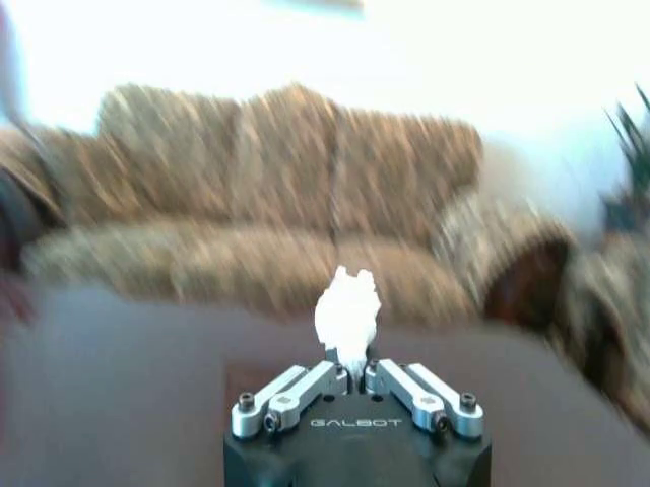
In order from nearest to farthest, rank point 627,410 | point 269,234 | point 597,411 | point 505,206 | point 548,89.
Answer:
1. point 597,411
2. point 627,410
3. point 505,206
4. point 269,234
5. point 548,89

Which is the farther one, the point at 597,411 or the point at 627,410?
the point at 627,410

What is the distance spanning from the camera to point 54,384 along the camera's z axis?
53.3 cm

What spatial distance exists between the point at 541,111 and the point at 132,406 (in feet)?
7.57

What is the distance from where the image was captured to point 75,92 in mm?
2015

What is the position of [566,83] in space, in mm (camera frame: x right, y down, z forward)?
(1416, -735, 1943)

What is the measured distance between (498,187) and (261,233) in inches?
57.80

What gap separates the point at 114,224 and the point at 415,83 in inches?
66.46

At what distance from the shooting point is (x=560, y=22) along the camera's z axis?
1891 mm

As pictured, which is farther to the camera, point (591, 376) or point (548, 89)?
point (548, 89)

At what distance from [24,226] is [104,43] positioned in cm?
115.8

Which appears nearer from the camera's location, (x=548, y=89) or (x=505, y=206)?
(x=505, y=206)

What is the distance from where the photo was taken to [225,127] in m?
1.76

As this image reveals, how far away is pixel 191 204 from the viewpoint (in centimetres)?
173.0

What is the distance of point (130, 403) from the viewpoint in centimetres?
51.1

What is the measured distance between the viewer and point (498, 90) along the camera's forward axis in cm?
195.9

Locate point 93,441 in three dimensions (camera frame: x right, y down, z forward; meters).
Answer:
(-0.316, 0.196, 0.443)

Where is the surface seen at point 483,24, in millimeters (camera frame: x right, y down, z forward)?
(908, -976, 1905)

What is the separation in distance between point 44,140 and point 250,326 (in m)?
1.23

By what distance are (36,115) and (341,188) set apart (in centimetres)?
182.4

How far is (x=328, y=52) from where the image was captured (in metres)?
1.96

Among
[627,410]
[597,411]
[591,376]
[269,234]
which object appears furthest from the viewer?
[269,234]

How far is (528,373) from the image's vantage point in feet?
2.28
